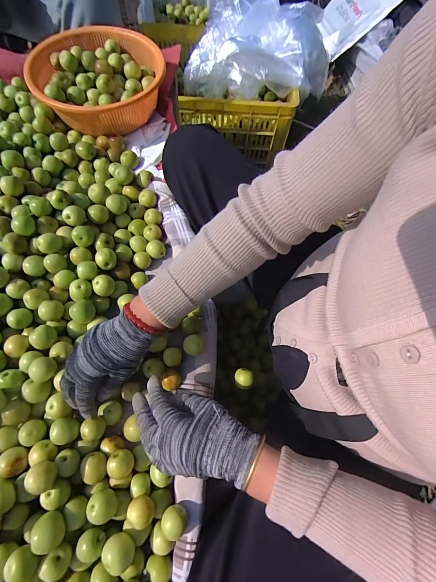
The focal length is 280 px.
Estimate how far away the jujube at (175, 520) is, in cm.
33.8
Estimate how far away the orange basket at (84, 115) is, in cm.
57.5
